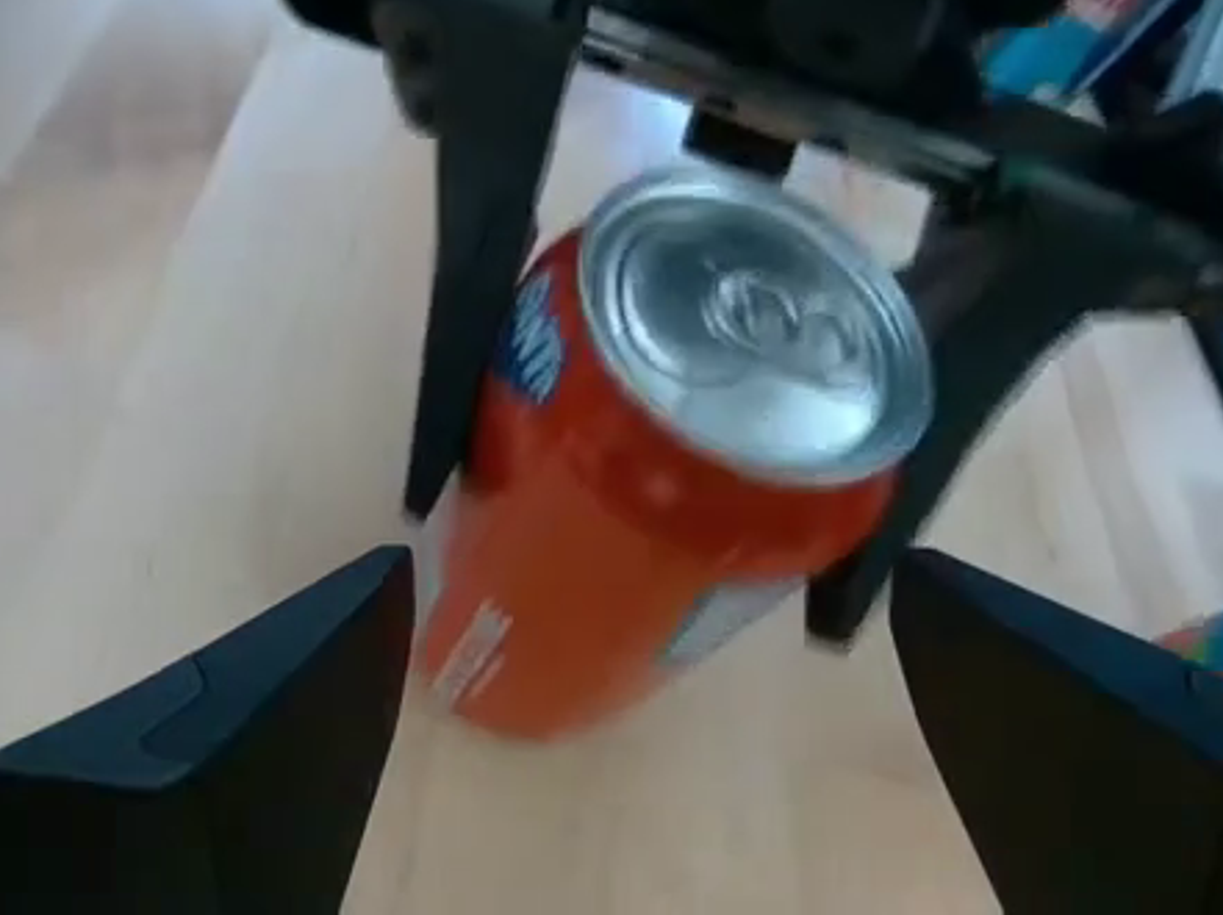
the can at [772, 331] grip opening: 6 cm.
